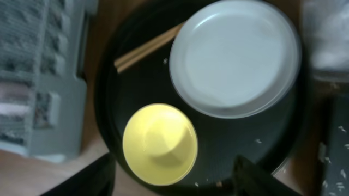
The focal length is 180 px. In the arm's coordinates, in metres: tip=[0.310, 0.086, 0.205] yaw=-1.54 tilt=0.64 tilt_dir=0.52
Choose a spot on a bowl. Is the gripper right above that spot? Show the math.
Bowl: at (160, 144)
Where the gripper would land: (215, 134)
Offset right in the image: about -0.093 m
Offset up in the image: about -0.020 m
Image right, in the arm's axes = (cos(yaw), sin(yaw)) = (cos(-1.54), sin(-1.54)) = (0.031, -1.000)
Image up, in the arm's axes = (-sin(yaw), cos(yaw)) = (1.000, 0.031)
Move = offset right * image right + offset up * image up = -0.093 * (0.031, -1.000) + (-0.020) * (1.000, 0.031) = (-0.023, 0.092) m
New position = tip + move = (0.310, 0.086) + (-0.023, 0.092) = (0.287, 0.178) m
Length of the move = sqrt((-0.023)^2 + 0.092^2) = 0.095 m
Lined up (within 0.02 m)? 0.095 >= 0.02, so no
